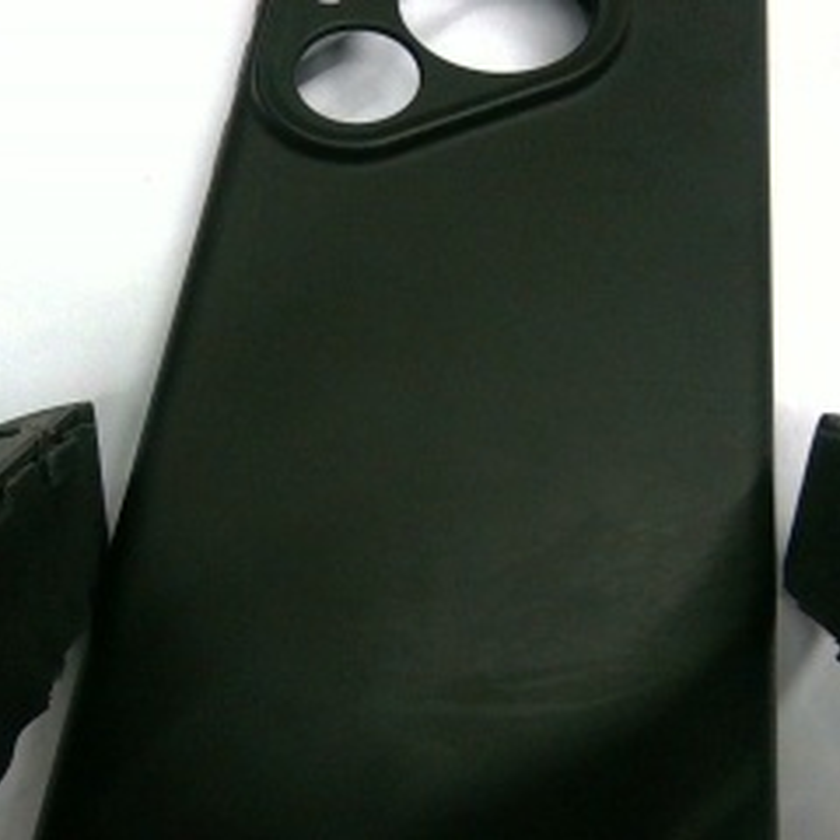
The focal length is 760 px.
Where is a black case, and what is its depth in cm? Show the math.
Location: (432, 645)
Edge pixels: (148, 420), (768, 420)
Apparent size = 768 - 148 = 620 px
Actual size ~ 7.1 cm
Distance from the camera = focal length * actual size / apparent size = 760 * 7.1 / 620 = 8.7 cm
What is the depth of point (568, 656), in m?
0.079
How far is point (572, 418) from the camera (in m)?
0.086
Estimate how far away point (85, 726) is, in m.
0.079
